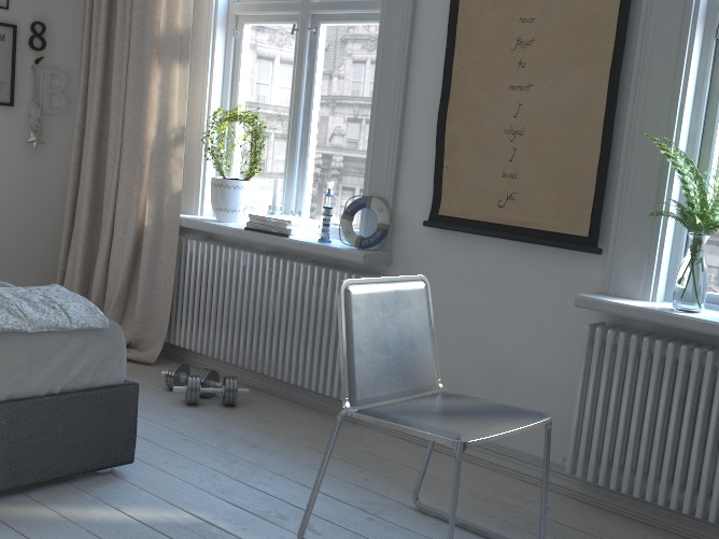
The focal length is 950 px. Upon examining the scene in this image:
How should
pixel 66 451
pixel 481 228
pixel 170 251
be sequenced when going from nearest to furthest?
pixel 66 451 < pixel 481 228 < pixel 170 251

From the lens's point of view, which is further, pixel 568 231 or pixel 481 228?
pixel 481 228

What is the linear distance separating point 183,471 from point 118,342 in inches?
20.4

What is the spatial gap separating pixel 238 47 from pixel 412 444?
7.11ft

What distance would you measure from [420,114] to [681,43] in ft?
3.64

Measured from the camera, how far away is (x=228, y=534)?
283cm

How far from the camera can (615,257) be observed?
3.32 m

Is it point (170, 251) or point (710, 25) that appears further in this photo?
point (170, 251)

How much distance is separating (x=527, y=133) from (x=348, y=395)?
1353mm

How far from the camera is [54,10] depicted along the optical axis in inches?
203

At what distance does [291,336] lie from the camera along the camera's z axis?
4.23m

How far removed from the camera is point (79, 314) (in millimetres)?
3051

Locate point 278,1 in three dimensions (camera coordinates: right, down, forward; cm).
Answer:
(-38, -126, 452)

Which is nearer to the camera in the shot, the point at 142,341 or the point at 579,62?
the point at 579,62

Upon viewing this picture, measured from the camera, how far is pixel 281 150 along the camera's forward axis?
4.61 meters

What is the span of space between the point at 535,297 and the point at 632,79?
0.86 metres

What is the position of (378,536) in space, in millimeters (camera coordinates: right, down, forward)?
(58, 822, 2915)

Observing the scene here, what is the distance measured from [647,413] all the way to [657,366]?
0.16 metres

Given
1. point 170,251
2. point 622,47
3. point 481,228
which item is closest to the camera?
point 622,47

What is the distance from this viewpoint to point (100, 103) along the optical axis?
16.1 feet

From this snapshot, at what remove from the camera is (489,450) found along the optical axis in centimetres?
370

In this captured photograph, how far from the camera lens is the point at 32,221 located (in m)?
5.25

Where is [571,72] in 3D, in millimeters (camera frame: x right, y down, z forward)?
(751, -699, 3395)
